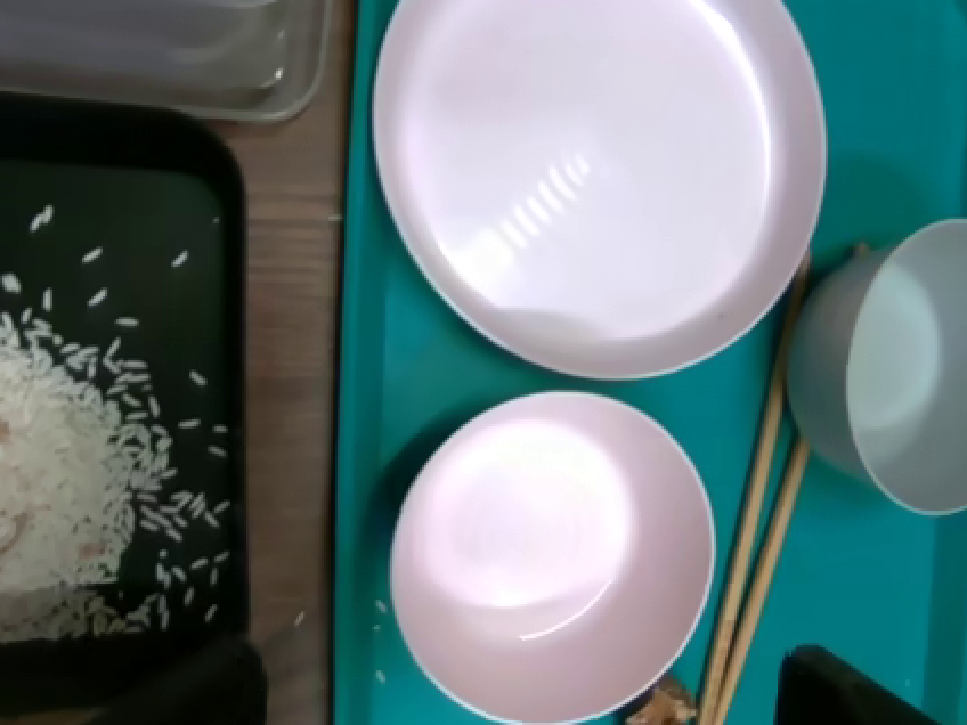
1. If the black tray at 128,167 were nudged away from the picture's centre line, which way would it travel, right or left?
Left.
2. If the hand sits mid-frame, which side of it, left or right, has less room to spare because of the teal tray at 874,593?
Right.
